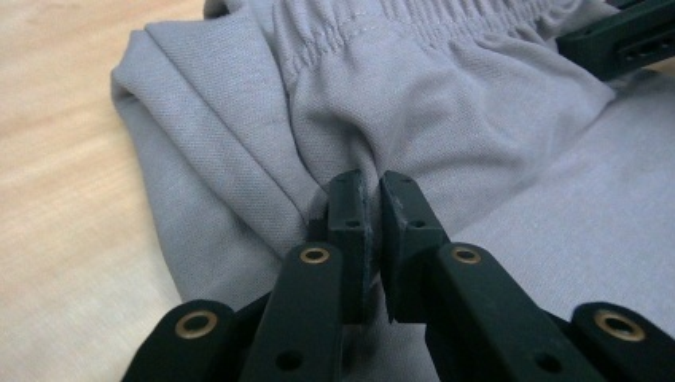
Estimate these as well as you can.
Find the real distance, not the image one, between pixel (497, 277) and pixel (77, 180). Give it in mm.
I'd say 130 mm.
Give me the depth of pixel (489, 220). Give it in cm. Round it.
Looks like 10 cm.
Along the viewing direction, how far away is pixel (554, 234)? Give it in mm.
102 mm or so.
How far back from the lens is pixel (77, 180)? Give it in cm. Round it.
Looks like 12 cm.
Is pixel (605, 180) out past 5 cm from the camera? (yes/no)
yes
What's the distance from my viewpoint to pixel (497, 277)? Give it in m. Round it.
It's 0.06 m away.
